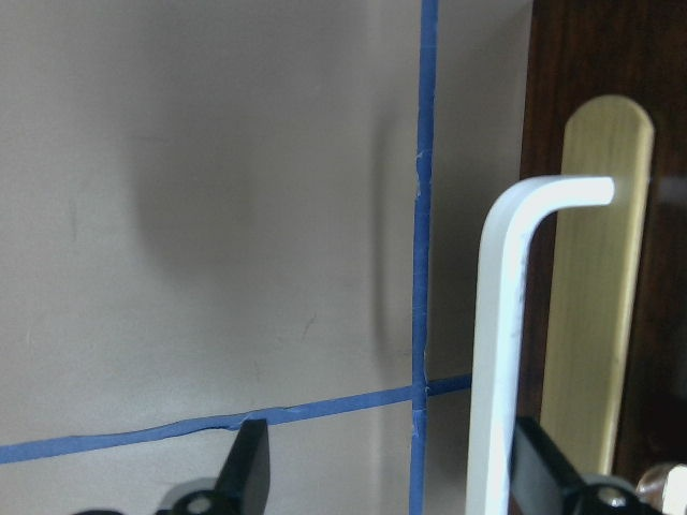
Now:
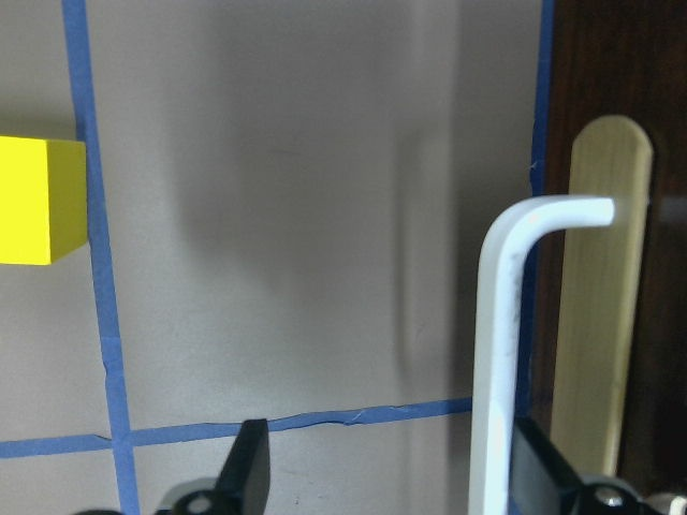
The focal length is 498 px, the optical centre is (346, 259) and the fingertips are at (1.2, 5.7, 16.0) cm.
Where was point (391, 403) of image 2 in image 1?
[280, 405]
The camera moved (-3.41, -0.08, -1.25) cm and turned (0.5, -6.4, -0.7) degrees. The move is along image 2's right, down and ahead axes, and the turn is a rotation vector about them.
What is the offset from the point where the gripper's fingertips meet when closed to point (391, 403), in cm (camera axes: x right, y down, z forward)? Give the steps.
In image 1: (280, 405)
Lens distortion: small
Corrected for the turn = (280, 405) rotated by (-0.5, 6.4, 0.7) degrees = (334, 408)
Disparity in x = 334 - 391 = -57 px
Pixels from centre = 334 - 346 = -12 px
Depth = (focal length * move right - pixels from centre * move ahead) / disparity = (498 * (-3.41) - (-12) * (-1.25)) / (-57) = (-1698.18 - 15) / (-57) = -1713.18 / (-57) = 30.1 cm
Right of the camera = (x - centre x) * depth / focal length = (391 - 346) * 30.1 / 498 = 2.7 cm
Down from the camera = (y - centre y) * depth / focal length = (403 - 259) * 30.1 / 498 = 8.7 cm
Offset = (right, down, depth) - fingertips = (2.7, 8.7, 30.1) - (1.2, 5.7, 16.0) = (1.5, 3.0, 14.1) cm
Would the fingertips close on that exact spot? no
